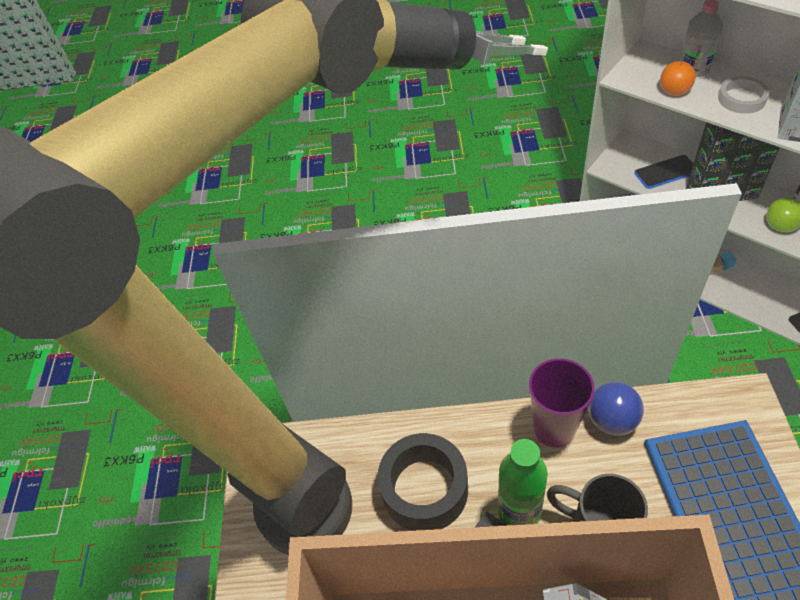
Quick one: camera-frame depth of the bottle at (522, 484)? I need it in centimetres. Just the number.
73.7
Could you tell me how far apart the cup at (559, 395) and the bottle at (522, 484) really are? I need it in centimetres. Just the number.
18.9
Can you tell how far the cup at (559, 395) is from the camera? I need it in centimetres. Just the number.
89.5
